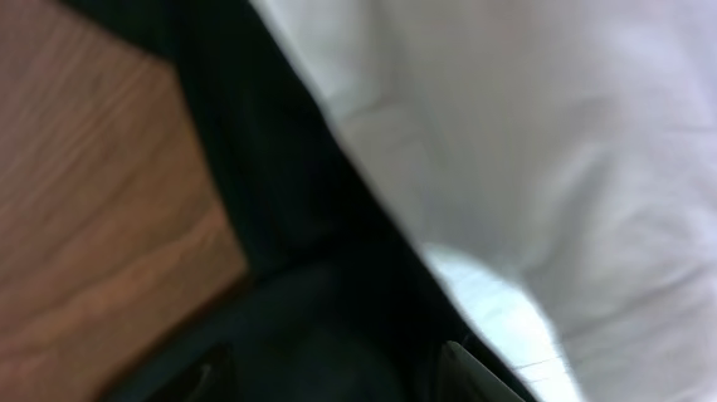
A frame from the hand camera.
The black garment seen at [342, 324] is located 7 cm from the end effector's fingertips.
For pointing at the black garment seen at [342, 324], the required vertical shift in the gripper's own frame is down.
